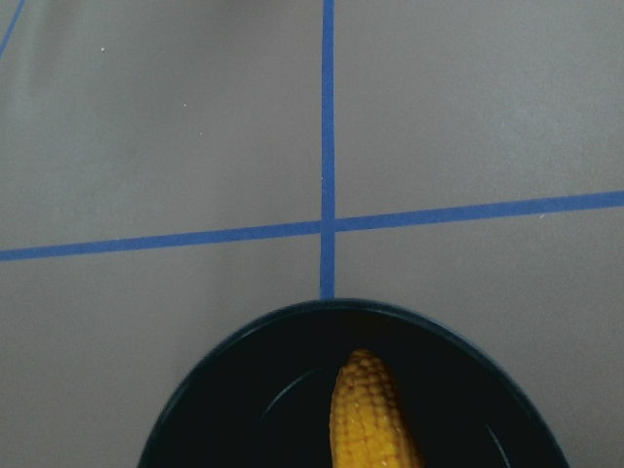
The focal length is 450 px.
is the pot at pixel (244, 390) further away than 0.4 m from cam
No.
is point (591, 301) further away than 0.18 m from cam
Yes.
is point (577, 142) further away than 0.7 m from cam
No.
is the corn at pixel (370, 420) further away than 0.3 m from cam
No.
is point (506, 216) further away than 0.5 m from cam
No.
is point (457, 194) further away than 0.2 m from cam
Yes.
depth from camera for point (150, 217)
0.360 m.
